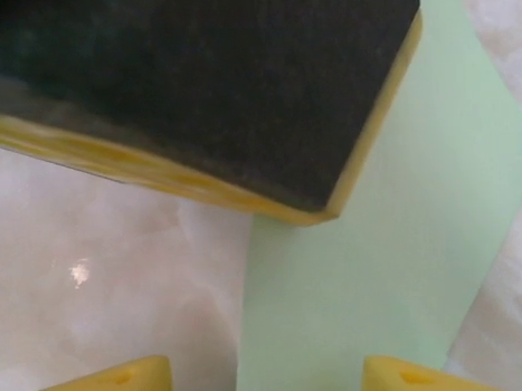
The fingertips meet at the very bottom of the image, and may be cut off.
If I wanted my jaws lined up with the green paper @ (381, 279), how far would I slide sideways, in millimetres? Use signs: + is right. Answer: +33
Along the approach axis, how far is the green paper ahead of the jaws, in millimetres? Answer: 36
